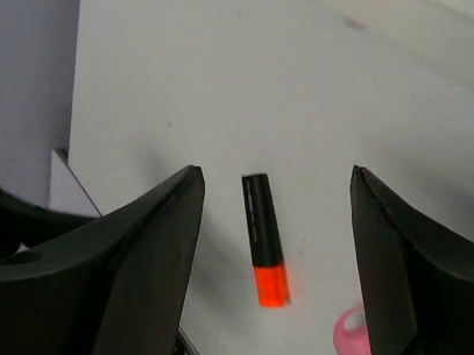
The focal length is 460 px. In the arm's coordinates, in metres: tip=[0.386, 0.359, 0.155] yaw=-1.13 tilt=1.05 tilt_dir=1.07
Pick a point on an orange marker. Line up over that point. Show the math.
Orange marker: pixel (266, 248)
Spot straight below the gripper: (466, 141)
Error right in the picture ≈ -0.151 m
Error up in the picture ≈ -0.099 m
Picture right, in the arm's axes = (cos(yaw), sin(yaw)) = (cos(-1.13), sin(-1.13)) = (0.427, -0.904)
Picture up, in the arm's axes = (-sin(yaw), cos(yaw)) = (0.904, 0.427)
Move = error right * picture right + error up * picture up = -0.151 * (0.427, -0.904) + (-0.099) * (0.904, 0.427) = (-0.154, 0.094) m
Goal = tip + move = (0.386, 0.359) + (-0.154, 0.094) = (0.232, 0.453) m
Distance to move = sqrt((-0.154)^2 + 0.094^2) = 0.180 m
Lined up before moving (within 0.02 m)? 0.180 >= 0.02, so no
